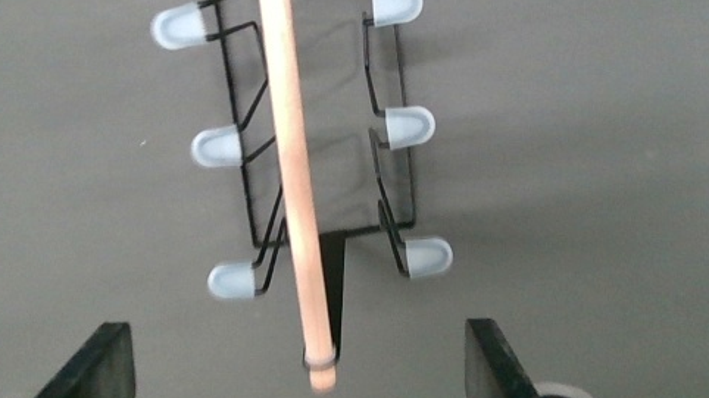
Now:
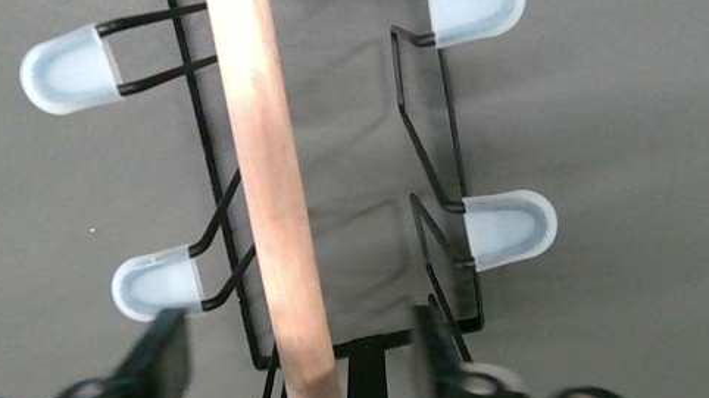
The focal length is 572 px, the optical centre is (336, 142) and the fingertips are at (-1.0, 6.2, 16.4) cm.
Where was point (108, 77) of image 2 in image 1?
[200, 30]
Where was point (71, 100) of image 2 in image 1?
[179, 42]
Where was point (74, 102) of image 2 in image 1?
[180, 42]
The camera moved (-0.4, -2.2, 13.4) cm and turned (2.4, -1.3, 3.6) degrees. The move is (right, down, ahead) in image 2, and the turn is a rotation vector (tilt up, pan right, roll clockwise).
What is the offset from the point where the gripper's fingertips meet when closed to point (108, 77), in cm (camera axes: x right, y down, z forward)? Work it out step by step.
In image 1: (200, 30)
Lens distortion: small
Corrected for the turn = (200, 30) rotated by (-2.4, 1.3, -3.6) degrees = (209, 63)
Parallax in x = 209 - 108 = 101 px
Pixels from centre = 209 - 336 = -127 px
Depth = (focal length * move right - pixels from centre * move ahead) / parallax = (572 * (-0.4) - (-127) * 13.4) / 101 = (-228.8 - (-1701.8)) / 101 = 1473 / 101 = 14.6 cm
Right of the camera = (x - centre x) * depth / focal length = (108 - 336) * 14.6 / 572 = -5.8 cm
Down from the camera = (y - centre y) * depth / focal length = (77 - 142) * 14.6 / 572 = -1.7 cm
Offset = (right, down, depth) - fingertips = (-5.8, -1.7, 14.6) - (-1.0, 6.2, 16.4) = (-4.8, -7.9, -1.8) cm
Is that point where the fingertips would close? no
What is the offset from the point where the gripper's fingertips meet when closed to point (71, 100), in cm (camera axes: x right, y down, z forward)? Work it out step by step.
In image 1: (179, 42)
Lens distortion: small
Corrected for the turn = (179, 42) rotated by (-2.4, 1.3, -3.6) degrees = (189, 77)
Parallax in x = 189 - 71 = 118 px
Pixels from centre = 189 - 336 = -147 px
Depth = (focal length * move right - pixels from centre * move ahead) / parallax = (572 * (-0.4) - (-147) * 13.4) / 118 = (-228.8 - (-1969.8)) / 118 = 1741 / 118 = 14.8 cm
Right of the camera = (x - centre x) * depth / focal length = (71 - 336) * 14.8 / 572 = -6.9 cm
Down from the camera = (y - centre y) * depth / focal length = (100 - 142) * 14.8 / 572 = -1.1 cm
Offset = (right, down, depth) - fingertips = (-6.9, -1.1, 14.8) - (-1.0, 6.2, 16.4) = (-5.9, -7.3, -1.6) cm
Is that point where the fingertips would close? no
